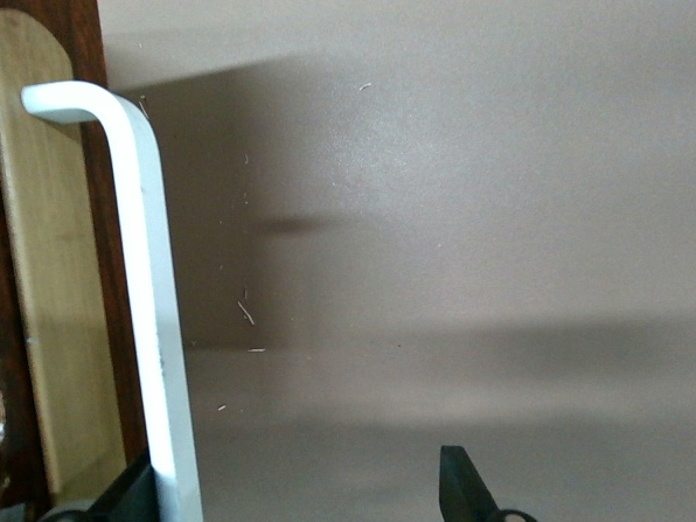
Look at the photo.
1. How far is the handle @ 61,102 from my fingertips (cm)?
Approximately 13.8 cm.
